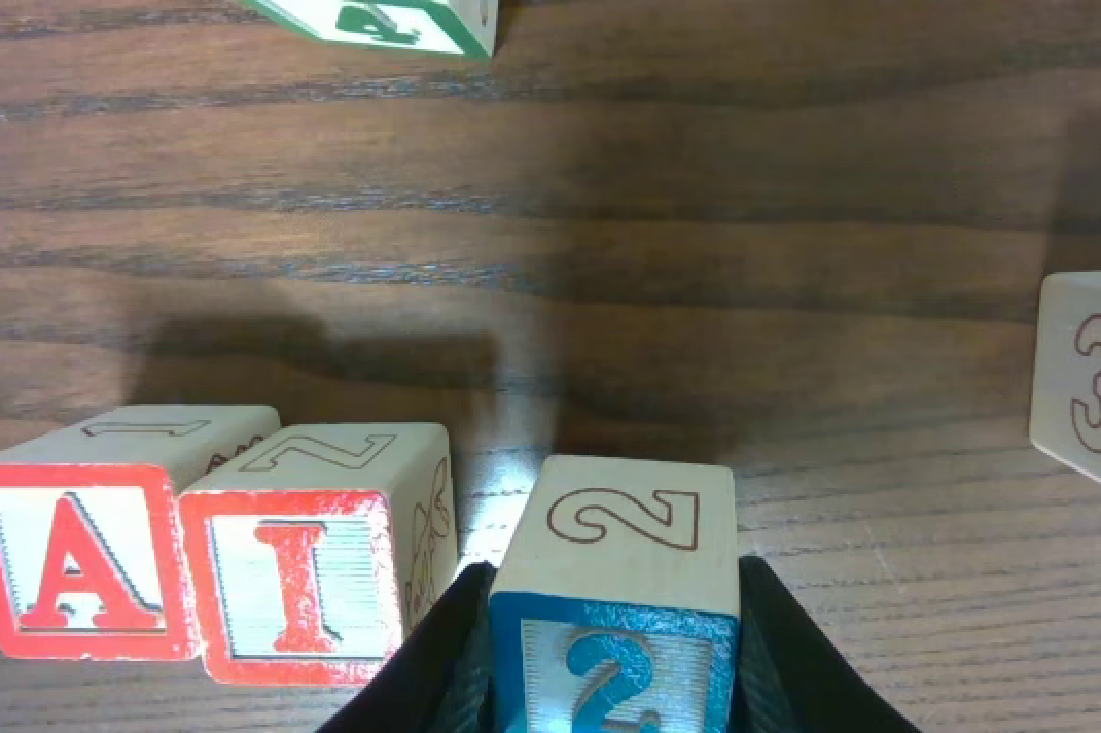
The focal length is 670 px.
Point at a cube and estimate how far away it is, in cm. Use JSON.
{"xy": [315, 521], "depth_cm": 9.0}
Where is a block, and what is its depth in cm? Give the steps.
Pixel: (614, 604)
Edges: (490, 599), (737, 599)
Apparent size = 737 - 490 = 247 px
True size: about 2.8 cm
Depth = focal length * true size / apparent size = 670 * 2.8 / 247 = 7.6 cm
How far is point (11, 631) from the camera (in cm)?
9.5
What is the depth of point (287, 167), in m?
0.11
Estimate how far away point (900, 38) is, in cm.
10.3
